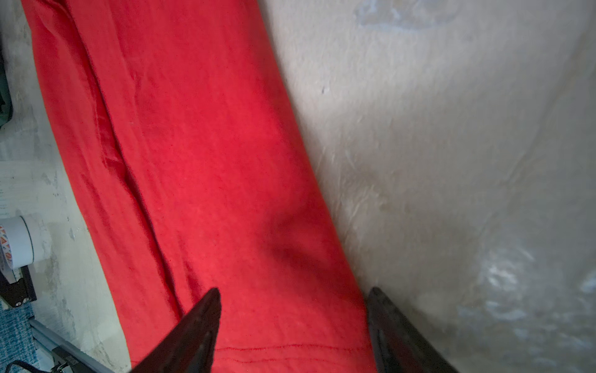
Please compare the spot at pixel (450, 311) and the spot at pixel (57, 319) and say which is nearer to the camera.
the spot at pixel (450, 311)
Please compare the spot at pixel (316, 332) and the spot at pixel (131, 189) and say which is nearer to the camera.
the spot at pixel (316, 332)
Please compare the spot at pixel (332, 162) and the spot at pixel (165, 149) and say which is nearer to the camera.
the spot at pixel (332, 162)
